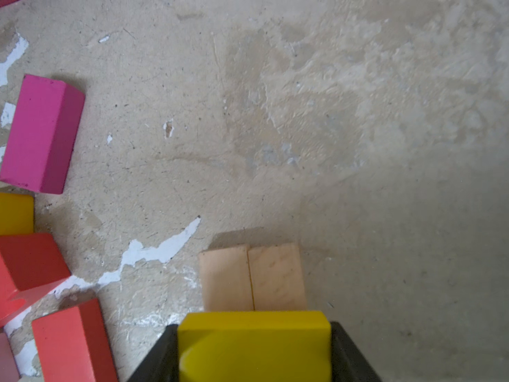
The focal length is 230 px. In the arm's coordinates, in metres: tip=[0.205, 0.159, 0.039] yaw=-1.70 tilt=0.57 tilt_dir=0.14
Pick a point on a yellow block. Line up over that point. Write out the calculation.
Yellow block: at (253, 357)
Where the gripper would land: (246, 339)
Offset right in the picture ≈ 0.003 m
Offset up in the picture ≈ -0.003 m
Picture right, in the arm's axes = (cos(yaw), sin(yaw)) = (cos(-1.70), sin(-1.70)) = (-0.129, -0.992)
Picture up, in the arm's axes = (-sin(yaw), cos(yaw)) = (0.992, -0.129)
Move = offset right × picture right + offset up × picture up = 0.003 × (-0.129, -0.992) + (-0.003) × (0.992, -0.129) = (-0.003, -0.003) m
New position = tip + move = (0.205, 0.159) + (-0.003, -0.003) = (0.202, 0.156) m
Distance to move = √((-0.003)² + (-0.003)²) = 0.004 m
Lined up to begin with (within 0.02 m)? 0.004 < 0.02, so yes
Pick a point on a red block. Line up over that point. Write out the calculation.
Red block: at (69, 333)
Where the gripper would land: (246, 339)
Offset right in the picture ≈ -0.098 m
Offset up in the picture ≈ -0.011 m, ignoring height (the point only appears above the landing spot because of the viewpoint)
Picture right, in the arm's axes = (cos(yaw), sin(yaw)) = (cos(-1.70), sin(-1.70)) = (-0.129, -0.992)
Picture up, in the arm's axes = (-sin(yaw), cos(yaw)) = (0.992, -0.129)
Move = offset right × picture right + offset up × picture up = -0.098 × (-0.129, -0.992) + (-0.011) × (0.992, -0.129) = (0.002, 0.099) m
New position = tip + move = (0.205, 0.159) + (0.002, 0.099) = (0.207, 0.258) m
Distance to move = √(0.002² + 0.099²) = 0.099 m
Lined up to begin with (within 0.02 m)? 0.099 ≥ 0.02, so no
